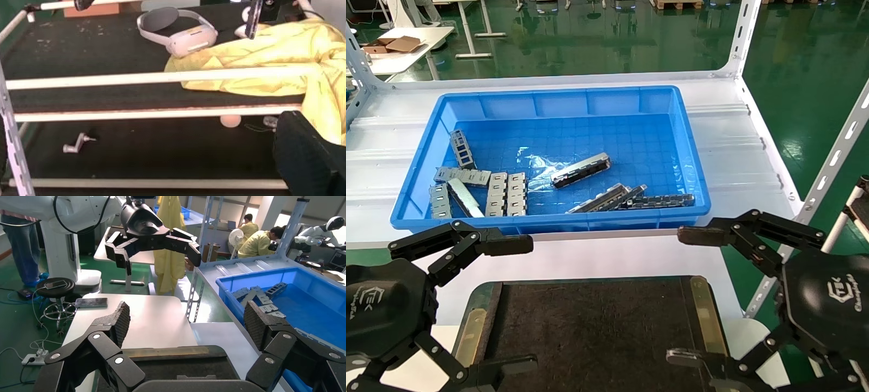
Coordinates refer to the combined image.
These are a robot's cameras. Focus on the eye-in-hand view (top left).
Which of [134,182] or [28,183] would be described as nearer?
[28,183]

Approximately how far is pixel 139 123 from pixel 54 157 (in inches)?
15.37

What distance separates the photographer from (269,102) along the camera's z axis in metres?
1.185

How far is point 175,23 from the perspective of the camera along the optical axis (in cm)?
164.6

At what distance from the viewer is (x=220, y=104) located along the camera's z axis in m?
1.196

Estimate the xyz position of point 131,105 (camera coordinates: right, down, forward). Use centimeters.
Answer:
(-12.1, 2.1, 120.2)

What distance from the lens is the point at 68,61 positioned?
1454 millimetres

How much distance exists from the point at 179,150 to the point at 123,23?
577 millimetres

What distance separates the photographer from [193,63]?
1302 mm

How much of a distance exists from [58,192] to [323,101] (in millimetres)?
888

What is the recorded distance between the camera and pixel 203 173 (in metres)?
1.536

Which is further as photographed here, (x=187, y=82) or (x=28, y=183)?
(x=187, y=82)

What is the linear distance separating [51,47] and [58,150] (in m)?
0.395

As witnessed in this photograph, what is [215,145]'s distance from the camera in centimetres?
167.0

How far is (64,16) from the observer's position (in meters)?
1.904

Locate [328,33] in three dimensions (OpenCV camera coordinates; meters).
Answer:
(0.415, -0.176, 1.219)

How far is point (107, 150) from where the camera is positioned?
1.592 metres

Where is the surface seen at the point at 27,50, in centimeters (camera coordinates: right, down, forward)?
(-54.3, -18.0, 152.5)

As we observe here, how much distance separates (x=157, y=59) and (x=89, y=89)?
12.87 inches

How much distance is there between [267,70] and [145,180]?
584 mm
